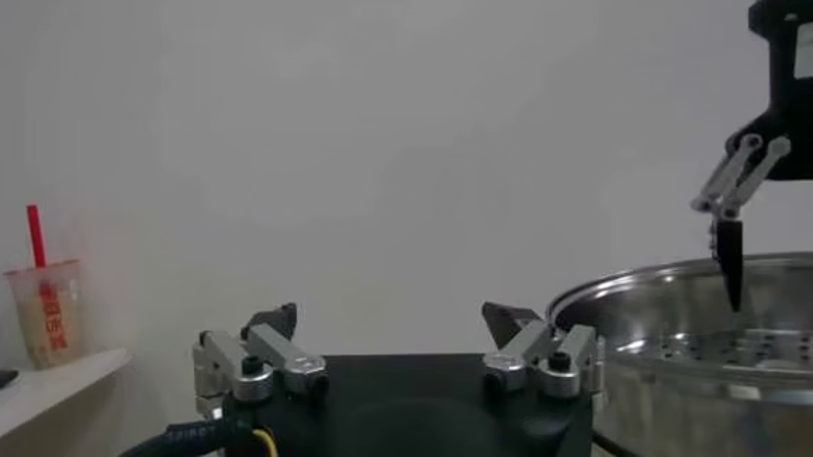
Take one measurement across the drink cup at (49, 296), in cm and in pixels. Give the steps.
True size ≈ 20.1 cm
Opposite edges: (28, 225), (69, 360)
Apparent size = √((69 - 28)² + (360 - 225)²) = 141 px
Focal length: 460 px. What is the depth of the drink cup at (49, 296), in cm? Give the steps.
Depth = focal length · true size / apparent size = 460 · 20.1 / 141 = 65.6 cm
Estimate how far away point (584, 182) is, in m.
0.63
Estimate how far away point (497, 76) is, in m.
0.64
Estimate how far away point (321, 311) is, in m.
0.66
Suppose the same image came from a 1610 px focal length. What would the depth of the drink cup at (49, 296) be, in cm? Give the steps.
Depth = focal length · true size / apparent size = 1610 · 20.1 / 141 = 229.5 cm
